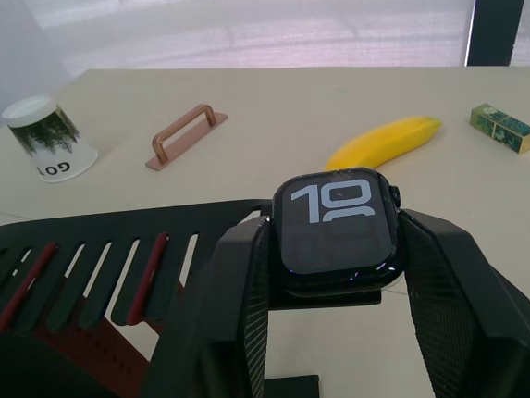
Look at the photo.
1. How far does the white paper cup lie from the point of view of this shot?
Its depth is about 17.5 inches.
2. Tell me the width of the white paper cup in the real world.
Approximately 2.5 inches.
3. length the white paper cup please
Approximately 4.4 inches.
